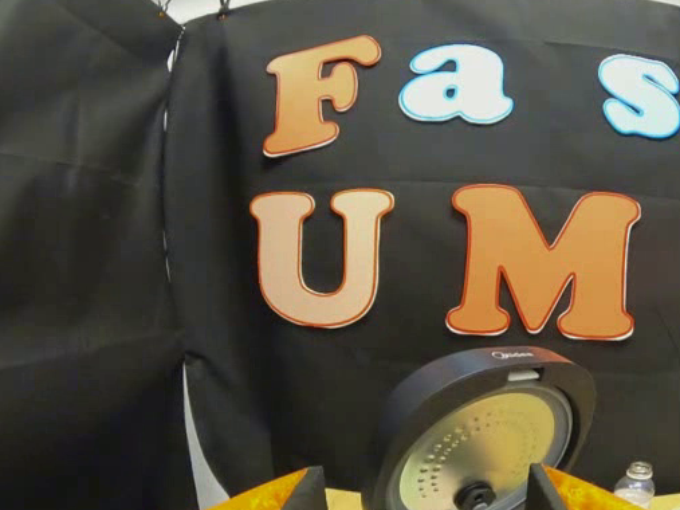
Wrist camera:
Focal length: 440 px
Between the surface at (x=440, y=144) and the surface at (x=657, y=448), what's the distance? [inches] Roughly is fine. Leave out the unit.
32
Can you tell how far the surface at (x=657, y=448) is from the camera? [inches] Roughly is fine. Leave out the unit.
23
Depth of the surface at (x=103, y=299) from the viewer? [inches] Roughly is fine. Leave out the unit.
30
